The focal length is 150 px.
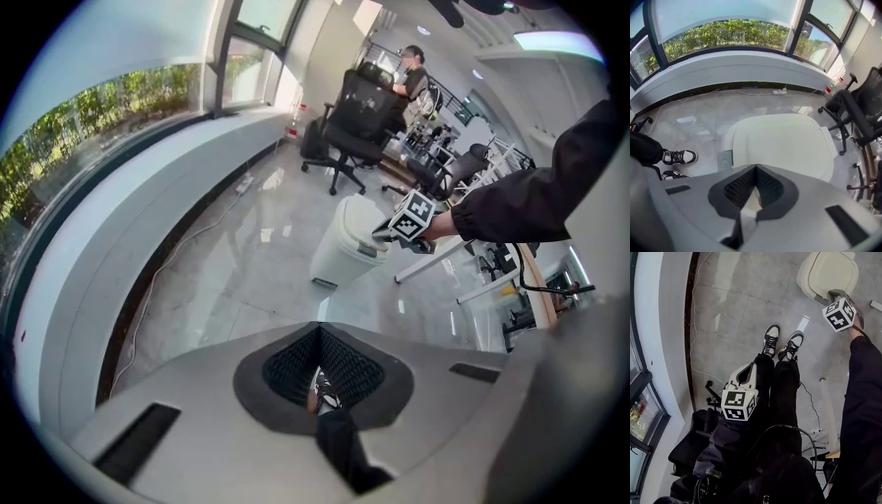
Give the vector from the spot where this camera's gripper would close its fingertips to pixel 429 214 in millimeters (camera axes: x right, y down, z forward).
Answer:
(232, -129, 152)

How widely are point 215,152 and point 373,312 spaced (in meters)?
1.224

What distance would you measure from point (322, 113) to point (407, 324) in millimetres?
1946

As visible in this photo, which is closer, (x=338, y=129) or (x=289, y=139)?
(x=338, y=129)

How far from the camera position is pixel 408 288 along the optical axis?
94.7 centimetres

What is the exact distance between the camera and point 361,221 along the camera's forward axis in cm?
48.3

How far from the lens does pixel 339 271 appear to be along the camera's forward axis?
0.568 metres

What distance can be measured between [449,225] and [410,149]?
17.029ft

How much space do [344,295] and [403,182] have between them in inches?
90.72

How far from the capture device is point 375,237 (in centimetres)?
44.6

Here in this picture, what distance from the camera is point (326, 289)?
29.62 inches

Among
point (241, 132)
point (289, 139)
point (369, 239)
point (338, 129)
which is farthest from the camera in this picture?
point (289, 139)

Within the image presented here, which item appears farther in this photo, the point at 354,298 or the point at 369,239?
the point at 354,298

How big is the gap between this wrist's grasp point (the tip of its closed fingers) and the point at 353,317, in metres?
0.699

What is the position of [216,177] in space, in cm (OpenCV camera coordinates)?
(-57.8, -42.9, 73.6)

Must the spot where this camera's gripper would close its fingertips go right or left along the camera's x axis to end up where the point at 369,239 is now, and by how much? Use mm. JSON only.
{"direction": "right", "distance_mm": 162}

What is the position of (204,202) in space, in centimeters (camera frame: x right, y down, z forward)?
(-63.6, -27.5, 71.9)

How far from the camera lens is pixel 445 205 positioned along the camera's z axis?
2.437 metres

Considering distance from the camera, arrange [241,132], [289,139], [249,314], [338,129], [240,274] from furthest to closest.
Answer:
[289,139], [338,129], [241,132], [240,274], [249,314]

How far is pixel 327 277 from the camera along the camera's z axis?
0.640 meters

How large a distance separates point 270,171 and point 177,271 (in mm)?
1006

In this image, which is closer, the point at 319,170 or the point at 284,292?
the point at 284,292

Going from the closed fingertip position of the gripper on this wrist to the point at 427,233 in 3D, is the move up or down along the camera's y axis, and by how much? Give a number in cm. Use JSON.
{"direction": "up", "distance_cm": 9.5}

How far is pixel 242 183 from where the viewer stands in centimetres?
91.3

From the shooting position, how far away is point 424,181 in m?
1.193

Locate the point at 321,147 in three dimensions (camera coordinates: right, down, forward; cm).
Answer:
(6.7, -106.7, 137.7)

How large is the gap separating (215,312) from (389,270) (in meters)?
1.052
